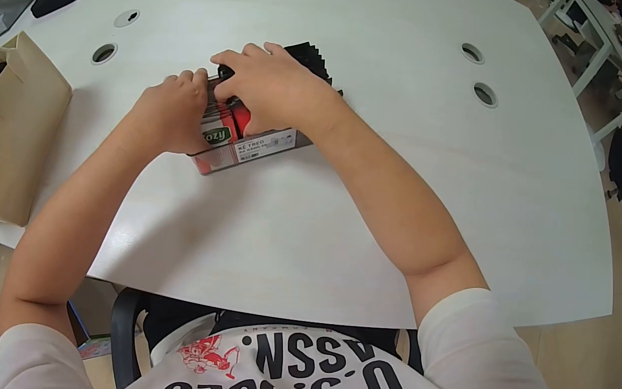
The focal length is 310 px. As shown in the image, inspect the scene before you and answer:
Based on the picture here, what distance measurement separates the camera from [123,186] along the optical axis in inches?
10.38

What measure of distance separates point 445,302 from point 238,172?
0.313 meters

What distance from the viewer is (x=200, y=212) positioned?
40.0 cm

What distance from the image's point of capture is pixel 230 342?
13.89 inches

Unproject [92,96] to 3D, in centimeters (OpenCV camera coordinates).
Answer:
(-42.1, -19.9, 47.0)

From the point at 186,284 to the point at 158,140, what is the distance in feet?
0.635

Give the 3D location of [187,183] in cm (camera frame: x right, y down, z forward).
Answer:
(-17.6, -1.7, 41.5)

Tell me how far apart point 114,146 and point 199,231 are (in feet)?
0.582

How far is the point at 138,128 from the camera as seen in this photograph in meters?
0.257

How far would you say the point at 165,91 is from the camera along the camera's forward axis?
30.3 centimetres

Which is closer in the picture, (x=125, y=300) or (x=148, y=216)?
(x=148, y=216)

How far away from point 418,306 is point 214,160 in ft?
1.054

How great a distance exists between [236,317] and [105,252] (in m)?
0.220

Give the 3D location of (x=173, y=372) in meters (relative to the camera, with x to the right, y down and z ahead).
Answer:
(-0.150, 0.202, 0.280)

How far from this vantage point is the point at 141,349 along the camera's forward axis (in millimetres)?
472

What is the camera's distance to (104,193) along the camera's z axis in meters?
0.239

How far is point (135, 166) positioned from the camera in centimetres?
26.1

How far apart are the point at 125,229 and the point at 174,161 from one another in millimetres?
124

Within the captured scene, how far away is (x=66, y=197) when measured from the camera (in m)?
0.223
